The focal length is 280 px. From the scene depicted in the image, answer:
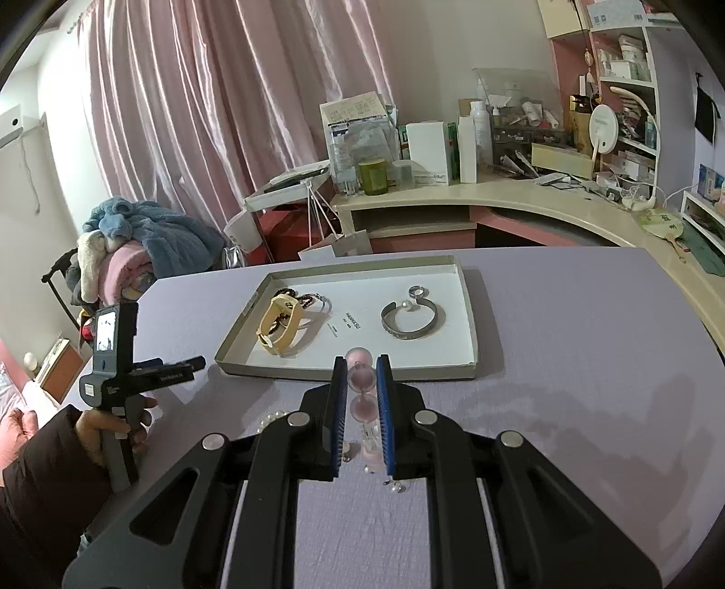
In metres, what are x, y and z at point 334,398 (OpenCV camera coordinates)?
(-0.009, 0.033, 0.086)

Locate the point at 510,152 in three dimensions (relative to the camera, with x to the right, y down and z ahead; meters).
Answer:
(0.510, -0.487, 0.771)

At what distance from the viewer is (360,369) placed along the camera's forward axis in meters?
0.119

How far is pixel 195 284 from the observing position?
0.550 metres

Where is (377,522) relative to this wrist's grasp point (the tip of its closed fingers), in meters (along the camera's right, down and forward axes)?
(0.011, 0.138, 0.033)

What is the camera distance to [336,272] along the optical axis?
42.4 centimetres

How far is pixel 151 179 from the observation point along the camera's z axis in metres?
1.065

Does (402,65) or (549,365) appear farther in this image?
(402,65)

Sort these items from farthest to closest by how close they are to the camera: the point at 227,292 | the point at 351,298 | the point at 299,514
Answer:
the point at 227,292
the point at 351,298
the point at 299,514

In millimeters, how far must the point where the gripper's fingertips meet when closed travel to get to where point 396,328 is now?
201

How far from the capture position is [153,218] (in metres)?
0.966

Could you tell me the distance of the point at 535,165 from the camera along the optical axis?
70.0 centimetres

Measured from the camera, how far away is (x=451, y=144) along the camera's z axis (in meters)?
0.687

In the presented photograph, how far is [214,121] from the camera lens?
0.836m

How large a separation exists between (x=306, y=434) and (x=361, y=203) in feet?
2.340

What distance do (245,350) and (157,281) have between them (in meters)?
0.523

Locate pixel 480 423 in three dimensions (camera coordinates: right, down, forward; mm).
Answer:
(104, 113, 211)

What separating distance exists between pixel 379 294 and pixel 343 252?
0.395 meters

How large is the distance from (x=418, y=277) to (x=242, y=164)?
0.995 m

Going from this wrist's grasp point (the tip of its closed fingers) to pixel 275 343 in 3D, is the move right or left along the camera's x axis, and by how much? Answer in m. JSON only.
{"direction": "left", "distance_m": 0.103}

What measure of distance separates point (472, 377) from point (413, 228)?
0.583m

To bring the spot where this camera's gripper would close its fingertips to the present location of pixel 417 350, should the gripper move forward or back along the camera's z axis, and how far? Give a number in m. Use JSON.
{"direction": "forward", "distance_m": 0.165}

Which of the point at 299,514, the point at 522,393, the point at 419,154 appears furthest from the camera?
the point at 419,154

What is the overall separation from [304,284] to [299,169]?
2.300 feet

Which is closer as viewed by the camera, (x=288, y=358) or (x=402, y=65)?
(x=288, y=358)

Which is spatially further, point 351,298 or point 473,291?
point 351,298

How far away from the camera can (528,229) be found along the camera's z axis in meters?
0.596
